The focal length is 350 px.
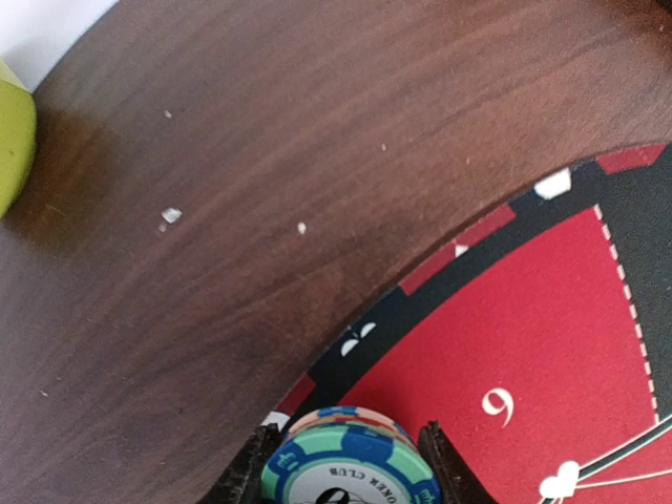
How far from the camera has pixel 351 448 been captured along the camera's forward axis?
0.063 meters

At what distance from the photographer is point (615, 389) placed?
0.094 m

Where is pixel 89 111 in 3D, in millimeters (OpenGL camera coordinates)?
(-137, 80, -143)

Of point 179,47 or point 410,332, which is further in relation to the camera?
point 179,47

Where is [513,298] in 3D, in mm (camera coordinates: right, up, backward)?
(53, -12, -103)

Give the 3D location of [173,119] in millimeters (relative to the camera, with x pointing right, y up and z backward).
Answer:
(-75, 62, -132)

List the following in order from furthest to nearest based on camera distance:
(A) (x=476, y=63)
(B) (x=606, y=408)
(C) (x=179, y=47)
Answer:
(C) (x=179, y=47) > (A) (x=476, y=63) > (B) (x=606, y=408)

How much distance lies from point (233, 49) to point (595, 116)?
0.504 feet

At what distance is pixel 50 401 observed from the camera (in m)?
0.130

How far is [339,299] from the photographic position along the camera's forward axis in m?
0.114

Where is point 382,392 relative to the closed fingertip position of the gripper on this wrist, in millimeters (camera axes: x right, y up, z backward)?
(11, 11, -13)

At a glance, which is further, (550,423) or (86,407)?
(86,407)

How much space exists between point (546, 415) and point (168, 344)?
0.138 m

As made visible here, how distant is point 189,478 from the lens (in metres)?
0.115

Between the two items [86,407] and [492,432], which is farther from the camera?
[86,407]

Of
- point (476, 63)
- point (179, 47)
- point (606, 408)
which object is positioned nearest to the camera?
point (606, 408)

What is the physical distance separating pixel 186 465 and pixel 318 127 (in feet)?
0.463

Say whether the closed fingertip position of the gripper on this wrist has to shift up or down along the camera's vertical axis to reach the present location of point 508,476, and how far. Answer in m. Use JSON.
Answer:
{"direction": "down", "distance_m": 0.021}

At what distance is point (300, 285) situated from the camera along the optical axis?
0.116 m

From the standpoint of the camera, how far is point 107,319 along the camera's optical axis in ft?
0.418

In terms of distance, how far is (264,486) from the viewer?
6.5 cm

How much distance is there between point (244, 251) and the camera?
120 millimetres

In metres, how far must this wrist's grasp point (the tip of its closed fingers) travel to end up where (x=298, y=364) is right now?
0.032

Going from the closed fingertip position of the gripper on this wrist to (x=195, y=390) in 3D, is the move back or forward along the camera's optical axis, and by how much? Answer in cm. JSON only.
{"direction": "forward", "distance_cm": 2.5}

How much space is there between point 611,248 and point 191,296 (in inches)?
5.99

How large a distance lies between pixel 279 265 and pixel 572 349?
0.103 m

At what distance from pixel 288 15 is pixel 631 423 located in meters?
0.217
